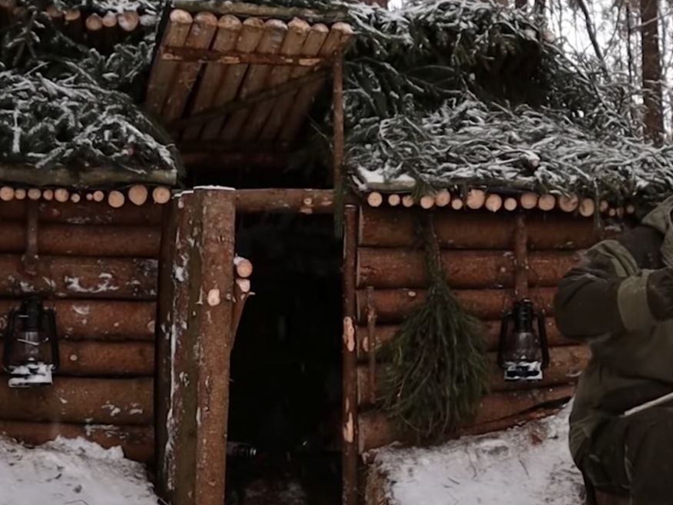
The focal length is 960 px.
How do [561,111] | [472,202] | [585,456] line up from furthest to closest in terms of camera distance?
1. [561,111]
2. [472,202]
3. [585,456]

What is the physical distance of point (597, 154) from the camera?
576 centimetres

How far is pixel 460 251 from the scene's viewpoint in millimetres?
5727

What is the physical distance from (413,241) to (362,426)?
112 cm

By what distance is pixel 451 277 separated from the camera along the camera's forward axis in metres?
5.67

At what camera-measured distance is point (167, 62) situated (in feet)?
17.5

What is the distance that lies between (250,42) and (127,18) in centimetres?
144

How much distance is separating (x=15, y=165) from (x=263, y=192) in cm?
130

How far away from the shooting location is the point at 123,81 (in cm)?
595

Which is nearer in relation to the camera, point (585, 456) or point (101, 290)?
point (585, 456)

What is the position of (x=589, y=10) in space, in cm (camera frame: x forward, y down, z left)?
(1481, -380, -398)

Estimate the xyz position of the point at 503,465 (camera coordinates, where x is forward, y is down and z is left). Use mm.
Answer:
(5339, 1193, -937)

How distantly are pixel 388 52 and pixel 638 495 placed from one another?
11.9ft

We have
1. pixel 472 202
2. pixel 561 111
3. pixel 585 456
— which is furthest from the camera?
pixel 561 111

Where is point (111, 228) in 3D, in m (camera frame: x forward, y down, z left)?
(5.66, -0.14, 1.30)

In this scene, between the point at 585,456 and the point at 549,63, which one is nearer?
the point at 585,456

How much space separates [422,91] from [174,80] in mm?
1580

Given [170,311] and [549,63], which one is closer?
[170,311]

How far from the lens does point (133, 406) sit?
5.62 m

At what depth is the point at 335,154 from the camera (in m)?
5.59

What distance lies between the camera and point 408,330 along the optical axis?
5.46 m

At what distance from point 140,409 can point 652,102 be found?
5942 mm

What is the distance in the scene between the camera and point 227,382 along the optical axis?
502 cm
